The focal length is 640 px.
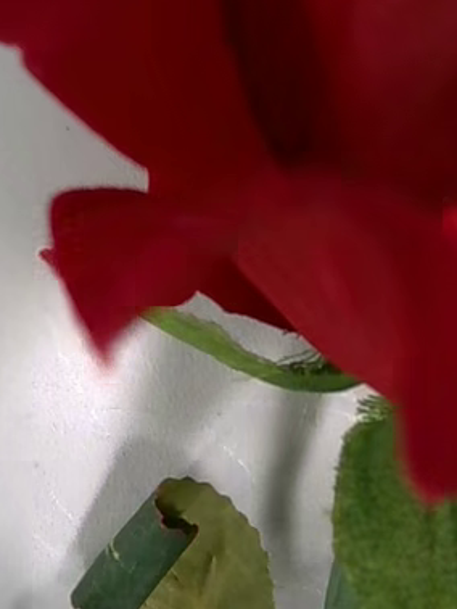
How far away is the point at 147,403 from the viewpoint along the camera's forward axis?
9.0 cm

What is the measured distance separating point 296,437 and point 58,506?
0.125 ft

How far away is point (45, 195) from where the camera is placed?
0.084m

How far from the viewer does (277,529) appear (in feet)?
0.306

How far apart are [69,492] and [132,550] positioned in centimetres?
1.6

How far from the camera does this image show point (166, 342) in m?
0.088

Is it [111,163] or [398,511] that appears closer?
[398,511]

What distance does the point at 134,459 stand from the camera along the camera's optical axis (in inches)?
3.63

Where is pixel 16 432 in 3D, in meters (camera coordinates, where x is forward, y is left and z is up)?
(0.092, 0.032, -0.019)

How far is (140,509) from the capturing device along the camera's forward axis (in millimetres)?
85

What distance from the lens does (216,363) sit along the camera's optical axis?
8.8cm

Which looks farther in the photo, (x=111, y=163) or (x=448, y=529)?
(x=111, y=163)

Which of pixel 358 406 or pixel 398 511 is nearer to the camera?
pixel 398 511

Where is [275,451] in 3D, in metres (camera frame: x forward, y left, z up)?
(0.091, -0.007, -0.021)

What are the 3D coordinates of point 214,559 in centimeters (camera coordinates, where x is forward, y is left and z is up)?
(8.4, 0.2, -3.5)

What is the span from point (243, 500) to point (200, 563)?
0.47 inches

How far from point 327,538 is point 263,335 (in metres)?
0.033

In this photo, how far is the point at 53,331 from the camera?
8.8 centimetres

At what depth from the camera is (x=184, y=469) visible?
92 millimetres
